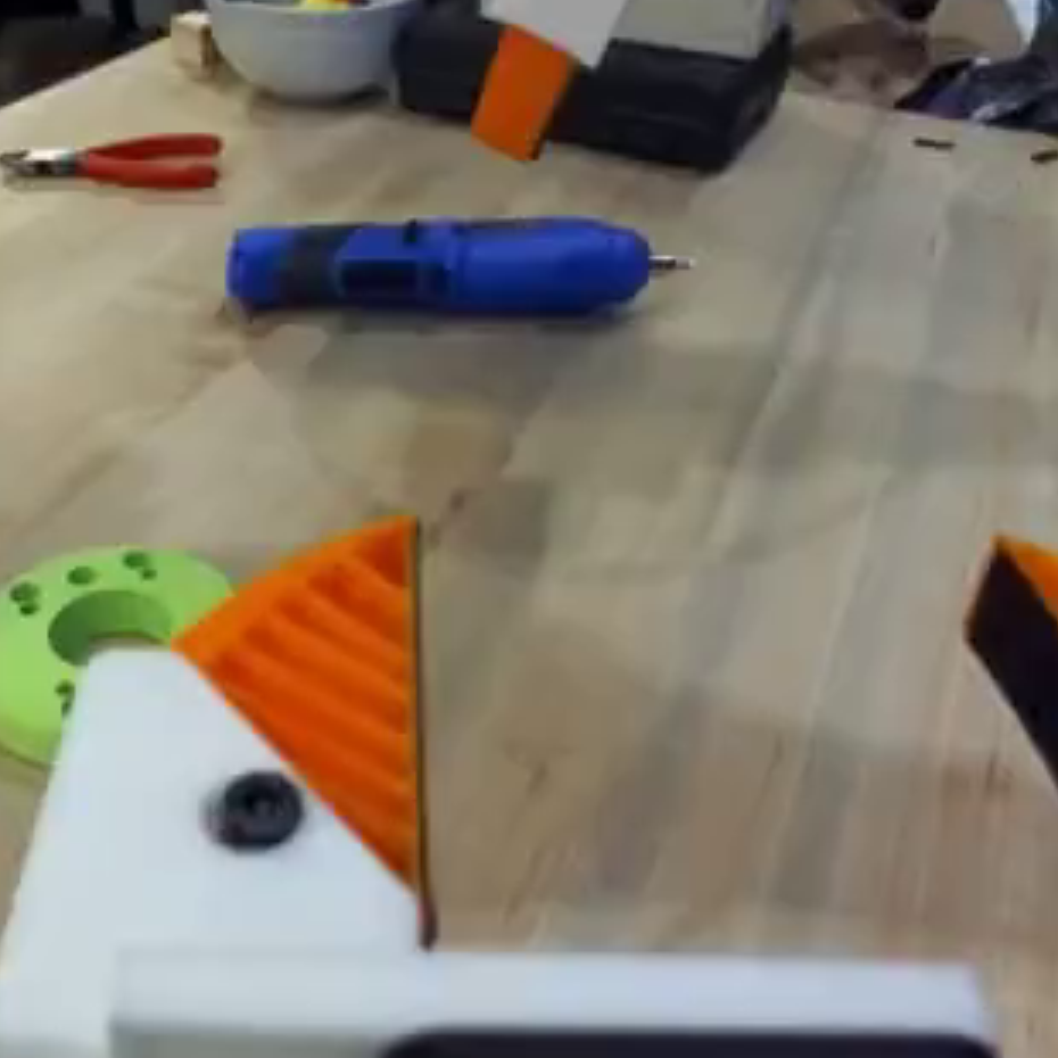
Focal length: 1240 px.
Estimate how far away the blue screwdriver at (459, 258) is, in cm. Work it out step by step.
Real size ≈ 4.2 cm
Edges: (459, 223), (459, 312)
Apparent size = 312 - 223 = 89 px
Depth = focal length · real size / apparent size = 1240 · 4.2 / 89 = 58.5 cm
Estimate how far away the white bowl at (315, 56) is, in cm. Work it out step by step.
Real size ≈ 12.4 cm
Edges: (213, 27), (401, 27)
Apparent size = 401 - 213 = 188 px
Depth = focal length · real size / apparent size = 1240 · 12.4 / 188 = 81.8 cm
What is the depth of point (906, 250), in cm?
70.0
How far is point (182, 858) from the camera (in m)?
0.125
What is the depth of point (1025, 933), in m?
0.339
